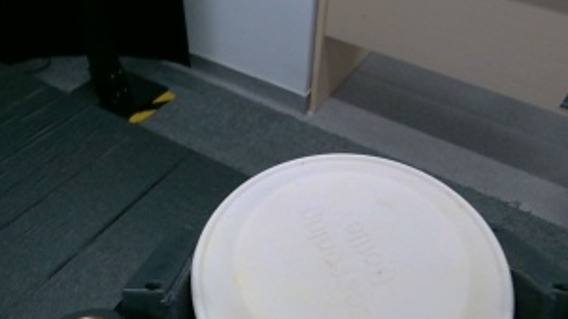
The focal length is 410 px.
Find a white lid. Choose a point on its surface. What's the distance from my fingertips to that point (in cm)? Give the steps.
Where the fingertips would meet: at (331, 240), depth ≈ 11.2 cm
White lid: at (350, 291), depth ≈ 7.8 cm
Forward = object depth - fingertip depth = 7.8 - 11.2 = -3.4 cm
Right of the fingertips ≈ 0.1 cm
Down from the fingertips ≈ 0.8 cm
Distance = √(forward² + right² + down²) = √((-3.4)² + 0.1² + 0.8²) = 3.5 cm
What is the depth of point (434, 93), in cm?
193.0
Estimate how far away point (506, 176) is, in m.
1.60
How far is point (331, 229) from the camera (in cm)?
8.7
